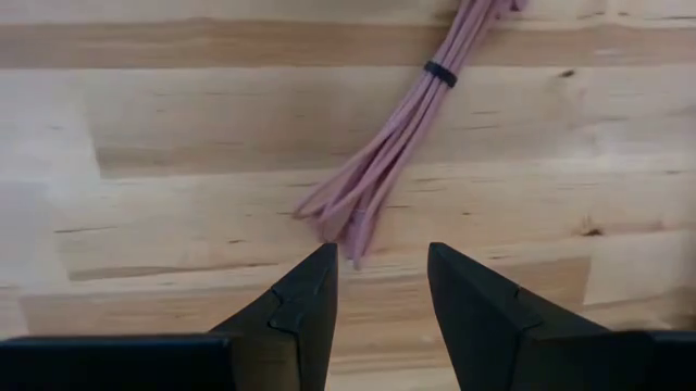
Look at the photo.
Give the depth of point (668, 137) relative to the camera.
0.192 m
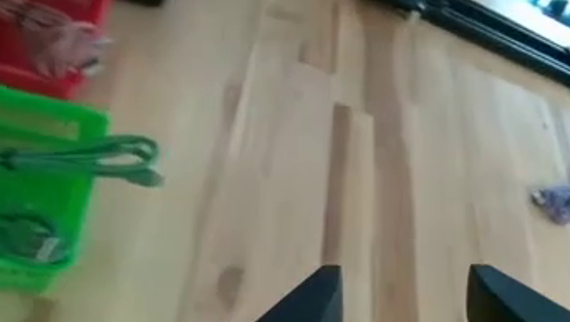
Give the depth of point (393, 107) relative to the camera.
0.568 m
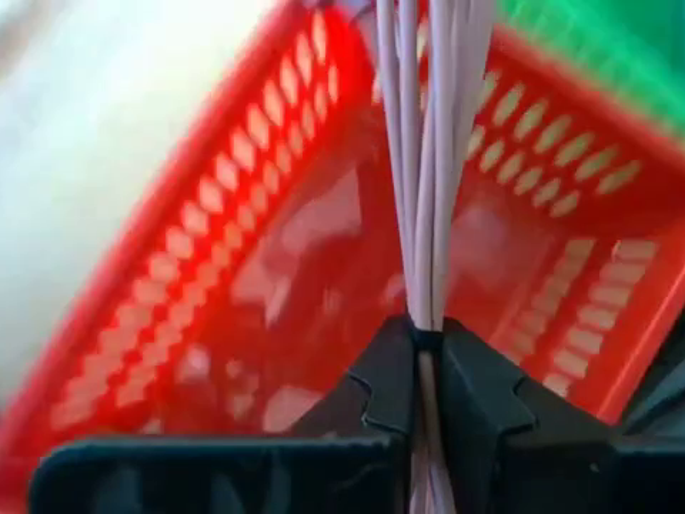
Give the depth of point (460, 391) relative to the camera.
0.071 m
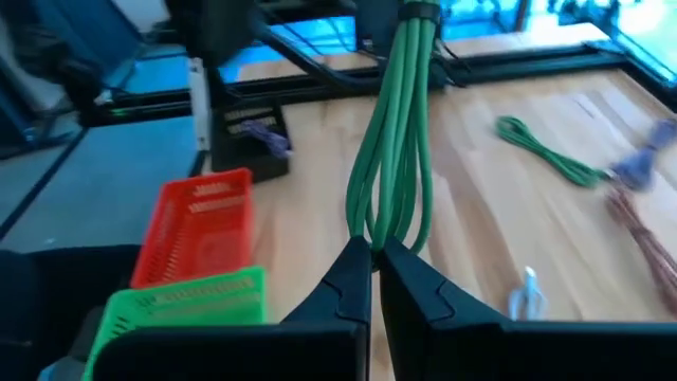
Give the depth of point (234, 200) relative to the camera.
0.464 m
